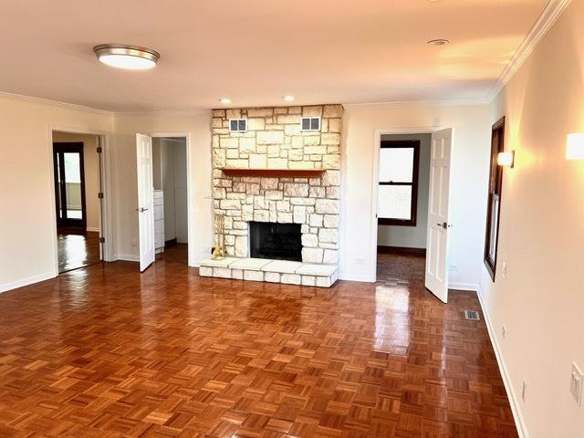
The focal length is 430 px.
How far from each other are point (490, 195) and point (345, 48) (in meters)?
2.67

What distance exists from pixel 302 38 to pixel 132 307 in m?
3.24

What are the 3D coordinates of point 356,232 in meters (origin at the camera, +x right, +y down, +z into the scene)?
(0.85, 0.17, 5.67)

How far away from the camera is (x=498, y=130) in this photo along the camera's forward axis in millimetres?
4195

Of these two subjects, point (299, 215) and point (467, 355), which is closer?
point (467, 355)

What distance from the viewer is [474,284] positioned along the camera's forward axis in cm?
527

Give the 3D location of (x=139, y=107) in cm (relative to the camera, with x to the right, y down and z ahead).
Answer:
(-210, -153, 592)

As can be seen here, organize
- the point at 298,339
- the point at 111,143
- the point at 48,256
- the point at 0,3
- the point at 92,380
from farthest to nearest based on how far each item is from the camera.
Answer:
the point at 111,143 > the point at 48,256 > the point at 298,339 > the point at 92,380 > the point at 0,3

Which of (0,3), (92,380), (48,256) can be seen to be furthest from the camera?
(48,256)

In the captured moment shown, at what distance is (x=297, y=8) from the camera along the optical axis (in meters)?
2.23

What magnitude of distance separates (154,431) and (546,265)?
7.33ft

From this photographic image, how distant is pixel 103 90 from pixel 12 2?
256 cm

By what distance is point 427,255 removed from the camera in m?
5.30

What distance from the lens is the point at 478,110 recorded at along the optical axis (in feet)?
16.6

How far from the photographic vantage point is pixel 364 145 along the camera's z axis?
5.52 m

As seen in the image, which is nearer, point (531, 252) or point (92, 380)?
point (531, 252)

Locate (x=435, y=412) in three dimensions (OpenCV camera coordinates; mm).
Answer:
(866, 1168, 2600)

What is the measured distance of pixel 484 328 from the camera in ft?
13.2

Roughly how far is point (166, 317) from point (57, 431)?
187cm

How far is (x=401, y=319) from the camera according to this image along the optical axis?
13.9 feet

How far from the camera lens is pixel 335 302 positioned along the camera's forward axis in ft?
15.6

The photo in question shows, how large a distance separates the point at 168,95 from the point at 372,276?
336 centimetres

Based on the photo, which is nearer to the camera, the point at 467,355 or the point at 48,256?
the point at 467,355
